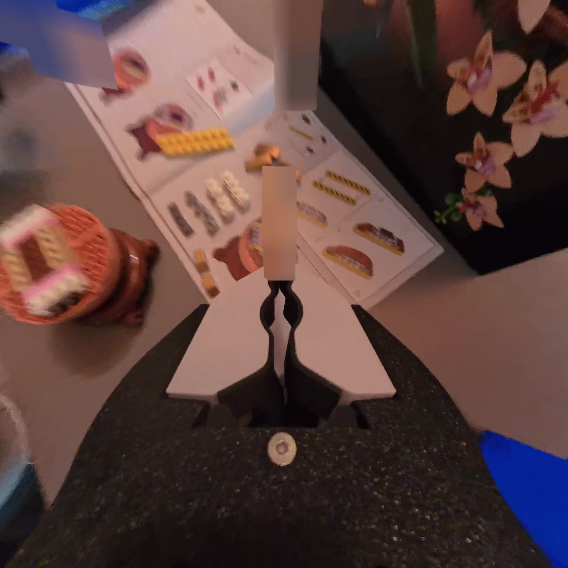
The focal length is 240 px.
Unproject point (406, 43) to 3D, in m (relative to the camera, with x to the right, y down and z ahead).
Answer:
(0.068, -0.134, 0.133)

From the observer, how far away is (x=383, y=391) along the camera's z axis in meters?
0.064

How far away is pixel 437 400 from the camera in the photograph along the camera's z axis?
0.062 metres

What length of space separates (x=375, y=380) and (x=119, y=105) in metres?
0.337

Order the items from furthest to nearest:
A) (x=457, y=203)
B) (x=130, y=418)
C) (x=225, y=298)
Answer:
(x=457, y=203), (x=225, y=298), (x=130, y=418)

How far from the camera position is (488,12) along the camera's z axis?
97 millimetres

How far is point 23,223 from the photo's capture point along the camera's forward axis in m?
0.152

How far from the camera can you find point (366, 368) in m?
0.070

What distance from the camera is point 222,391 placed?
0.064m

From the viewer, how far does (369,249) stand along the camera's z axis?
19.2 centimetres

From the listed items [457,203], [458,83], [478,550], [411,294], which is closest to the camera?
[478,550]

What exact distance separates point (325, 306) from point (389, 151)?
165 millimetres

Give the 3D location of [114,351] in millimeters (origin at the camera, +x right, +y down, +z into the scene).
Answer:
(-139, 56, 196)

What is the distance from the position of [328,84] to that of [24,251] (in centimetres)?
26.4

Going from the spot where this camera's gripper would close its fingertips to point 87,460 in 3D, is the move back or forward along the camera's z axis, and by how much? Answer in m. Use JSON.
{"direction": "back", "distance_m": 0.093}

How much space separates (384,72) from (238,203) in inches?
5.29

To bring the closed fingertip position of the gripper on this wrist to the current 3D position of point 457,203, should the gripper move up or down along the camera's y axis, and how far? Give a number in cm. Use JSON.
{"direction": "up", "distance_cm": 4.4}

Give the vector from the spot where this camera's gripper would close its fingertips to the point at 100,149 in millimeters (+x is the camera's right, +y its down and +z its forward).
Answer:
(-180, -123, 93)

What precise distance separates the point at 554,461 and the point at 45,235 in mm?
294

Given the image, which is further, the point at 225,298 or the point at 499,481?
the point at 499,481

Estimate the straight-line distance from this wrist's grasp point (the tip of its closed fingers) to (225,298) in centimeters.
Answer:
5.3

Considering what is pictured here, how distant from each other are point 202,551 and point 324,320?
64mm

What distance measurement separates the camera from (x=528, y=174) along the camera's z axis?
0.376ft

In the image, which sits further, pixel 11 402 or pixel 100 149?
pixel 100 149

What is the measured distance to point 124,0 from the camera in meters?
0.272

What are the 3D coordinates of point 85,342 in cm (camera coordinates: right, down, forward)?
(-16.6, 4.9, 20.0)

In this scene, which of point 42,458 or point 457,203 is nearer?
point 457,203
